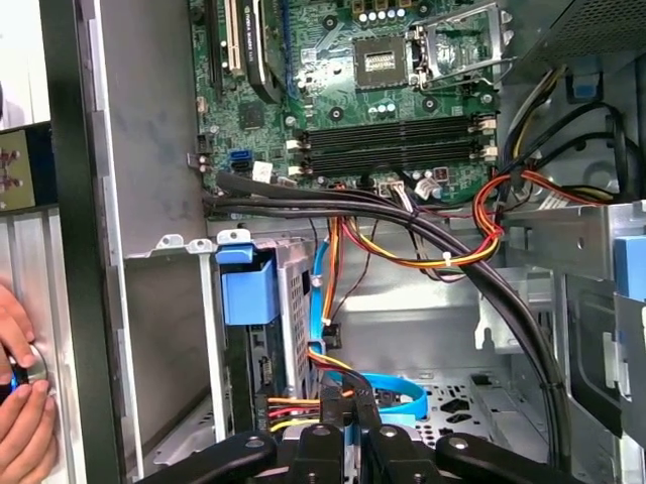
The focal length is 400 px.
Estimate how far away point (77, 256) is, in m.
0.194
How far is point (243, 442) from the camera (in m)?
0.106
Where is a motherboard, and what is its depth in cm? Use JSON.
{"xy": [364, 95], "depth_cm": 32.8}
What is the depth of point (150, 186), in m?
0.275
